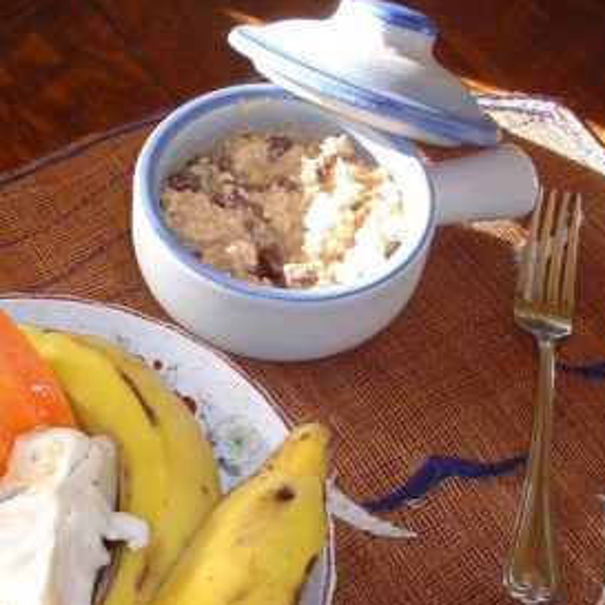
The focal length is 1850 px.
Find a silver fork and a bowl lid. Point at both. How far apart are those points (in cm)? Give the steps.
Silver fork: at (544, 326), depth ~ 86.1 cm
Bowl lid: at (371, 69), depth ~ 79.4 cm
Gap across the image ~ 13.9 cm
Depth gap = 86.1 - 79.4 = 6.7 cm
Total distance = sqrt(gap across the image**2 + depth gap**2) = sqrt(13.9**2 + 6.7**2) = 15.4 cm
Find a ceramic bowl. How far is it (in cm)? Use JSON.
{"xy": [318, 306], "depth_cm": 78.2}
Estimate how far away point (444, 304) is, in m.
0.886
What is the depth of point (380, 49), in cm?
80.2
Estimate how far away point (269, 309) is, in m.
0.786
